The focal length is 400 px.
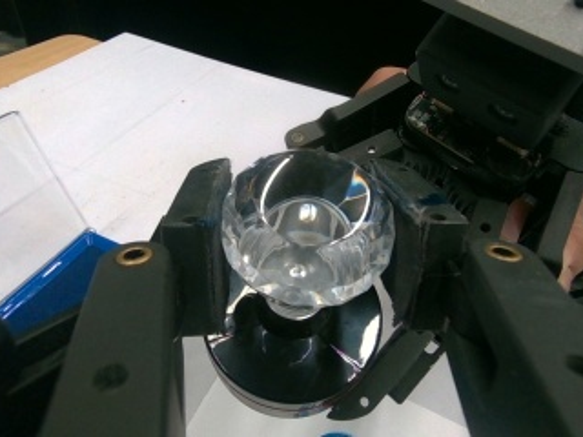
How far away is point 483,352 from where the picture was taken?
2.83 inches

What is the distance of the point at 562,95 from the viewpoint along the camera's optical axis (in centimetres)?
10.4

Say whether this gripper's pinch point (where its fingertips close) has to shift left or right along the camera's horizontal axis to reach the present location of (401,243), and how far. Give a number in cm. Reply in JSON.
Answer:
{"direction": "right", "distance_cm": 2.3}

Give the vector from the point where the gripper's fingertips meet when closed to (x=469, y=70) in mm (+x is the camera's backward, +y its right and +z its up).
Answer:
(-3, 48, 37)

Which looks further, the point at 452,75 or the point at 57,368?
the point at 452,75

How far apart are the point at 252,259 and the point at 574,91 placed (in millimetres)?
95

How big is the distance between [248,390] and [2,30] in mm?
2598

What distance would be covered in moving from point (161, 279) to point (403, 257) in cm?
5.2

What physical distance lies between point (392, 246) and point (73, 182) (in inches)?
11.67

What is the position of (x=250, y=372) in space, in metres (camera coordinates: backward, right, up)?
(-0.114, -0.012, -0.045)

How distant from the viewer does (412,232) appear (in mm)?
83

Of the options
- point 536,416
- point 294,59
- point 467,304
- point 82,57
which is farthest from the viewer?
point 294,59

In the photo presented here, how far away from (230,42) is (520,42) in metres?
0.843

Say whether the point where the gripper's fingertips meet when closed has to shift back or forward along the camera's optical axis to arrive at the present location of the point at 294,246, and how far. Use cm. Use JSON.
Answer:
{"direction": "back", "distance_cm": 2.2}

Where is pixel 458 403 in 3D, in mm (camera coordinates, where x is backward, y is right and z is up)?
(-229, 96, -106)

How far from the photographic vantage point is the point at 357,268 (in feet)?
0.288

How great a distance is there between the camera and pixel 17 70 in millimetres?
454

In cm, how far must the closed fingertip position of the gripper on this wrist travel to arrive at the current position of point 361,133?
6.6

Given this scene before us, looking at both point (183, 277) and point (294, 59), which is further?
point (294, 59)

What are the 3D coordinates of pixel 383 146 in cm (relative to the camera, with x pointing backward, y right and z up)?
(-15.0, 3.4, 2.7)

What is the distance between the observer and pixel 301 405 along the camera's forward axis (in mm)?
110

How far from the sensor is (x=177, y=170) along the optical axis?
344 mm

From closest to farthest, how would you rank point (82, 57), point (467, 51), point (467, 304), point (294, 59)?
point (467, 304), point (467, 51), point (82, 57), point (294, 59)

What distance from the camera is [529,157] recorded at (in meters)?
0.134

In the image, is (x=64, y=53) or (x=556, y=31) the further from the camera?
(x=64, y=53)

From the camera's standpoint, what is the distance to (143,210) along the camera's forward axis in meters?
0.301

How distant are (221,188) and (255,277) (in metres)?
0.025
